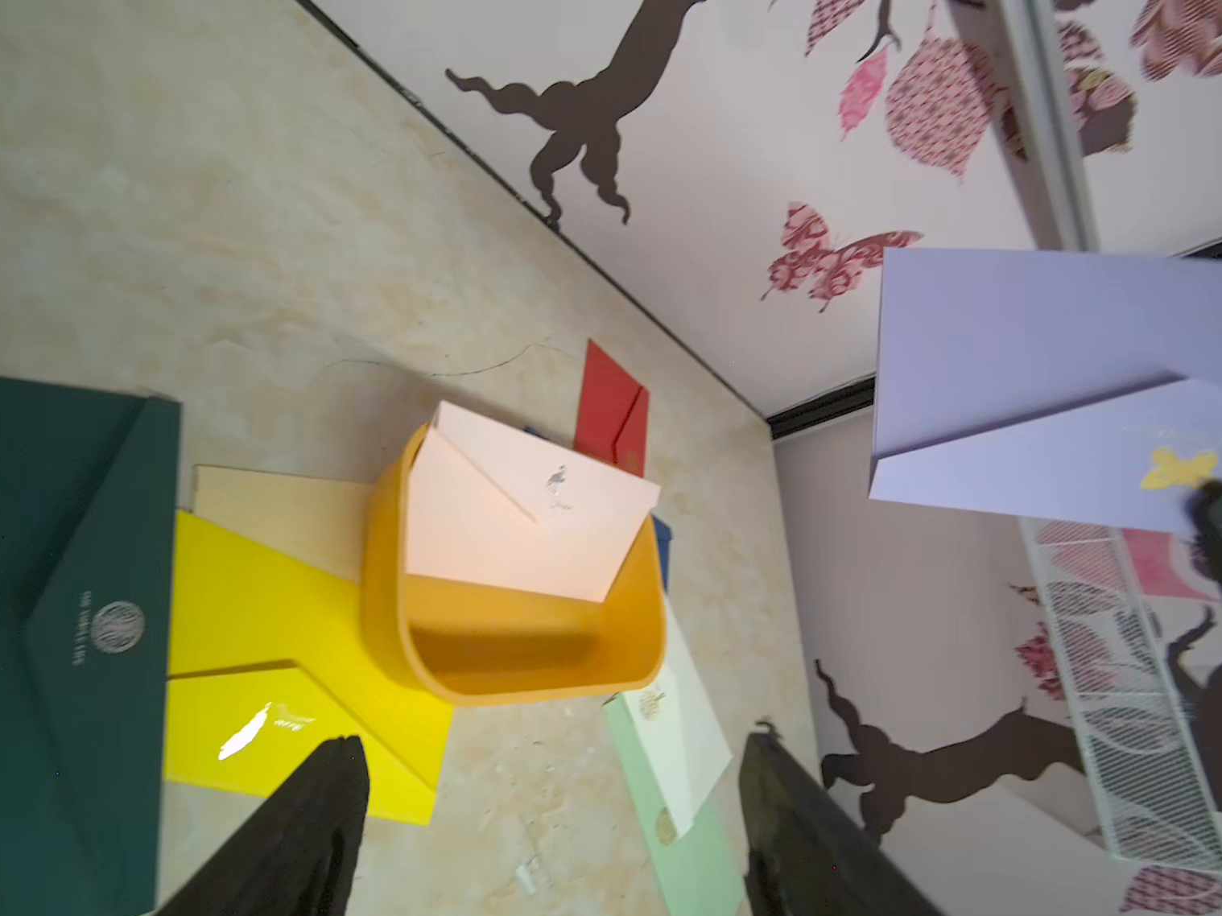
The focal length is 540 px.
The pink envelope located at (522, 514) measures 10.9 centimeters across.
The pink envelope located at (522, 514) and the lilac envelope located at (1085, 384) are 28.7 centimeters apart.
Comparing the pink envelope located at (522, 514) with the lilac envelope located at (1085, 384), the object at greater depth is the pink envelope.
